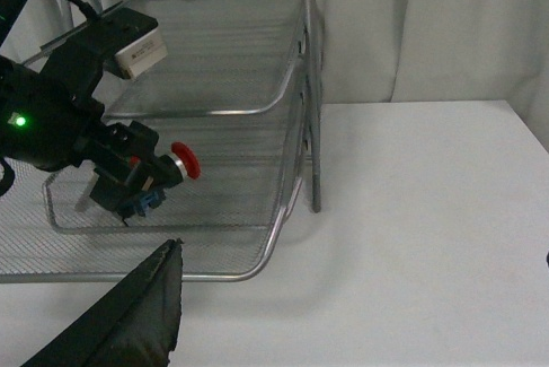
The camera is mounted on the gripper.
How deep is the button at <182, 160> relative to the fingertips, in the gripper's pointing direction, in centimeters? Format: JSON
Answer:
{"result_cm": 23.6}
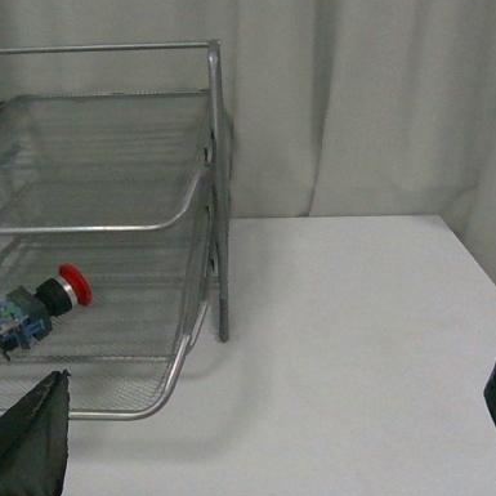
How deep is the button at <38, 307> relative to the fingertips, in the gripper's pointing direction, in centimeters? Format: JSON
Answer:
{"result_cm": 23.0}
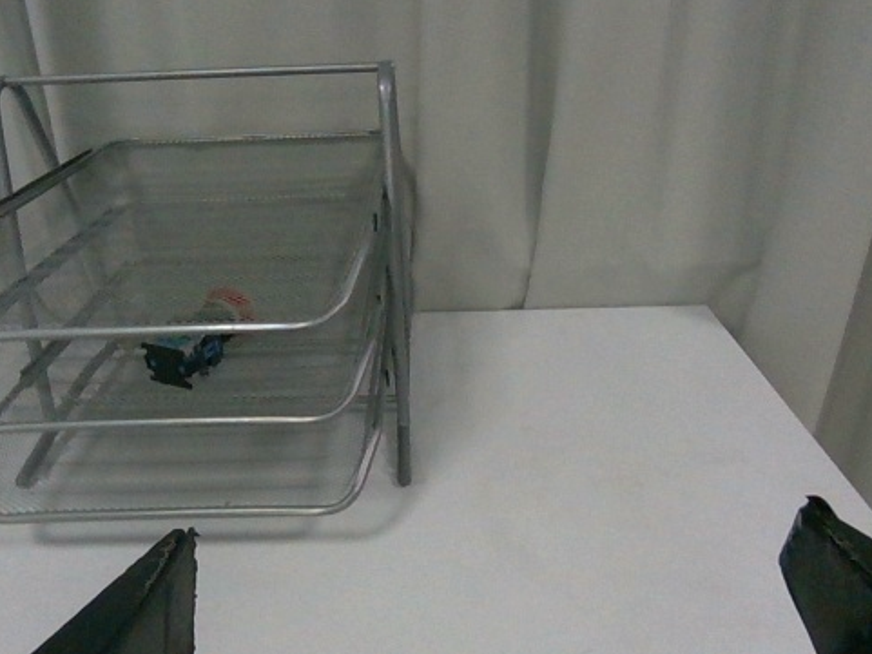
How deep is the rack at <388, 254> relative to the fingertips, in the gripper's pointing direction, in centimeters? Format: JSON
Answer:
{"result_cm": 38.2}
